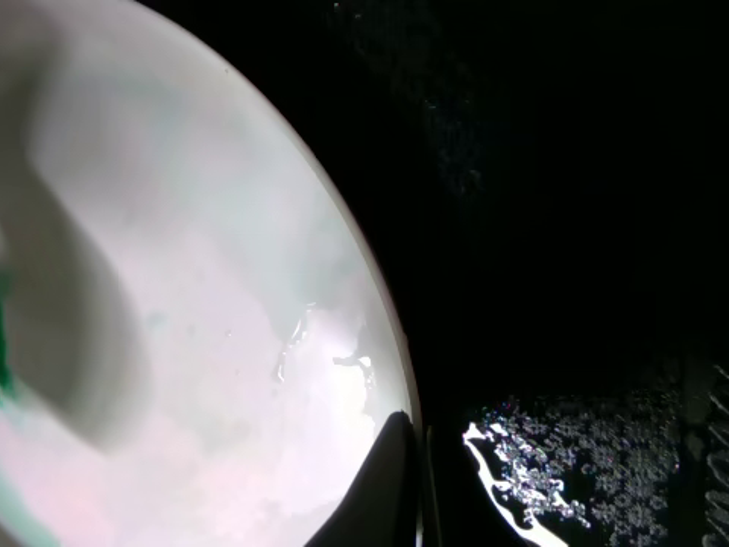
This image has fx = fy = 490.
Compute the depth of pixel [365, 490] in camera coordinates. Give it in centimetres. 6 centimetres
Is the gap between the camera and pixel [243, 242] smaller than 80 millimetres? No
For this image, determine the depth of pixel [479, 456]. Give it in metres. 0.11 metres
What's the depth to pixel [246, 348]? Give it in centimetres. 12 centimetres
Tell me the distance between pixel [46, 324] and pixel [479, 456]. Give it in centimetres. 12 centimetres
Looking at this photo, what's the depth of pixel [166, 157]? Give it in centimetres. 12 centimetres
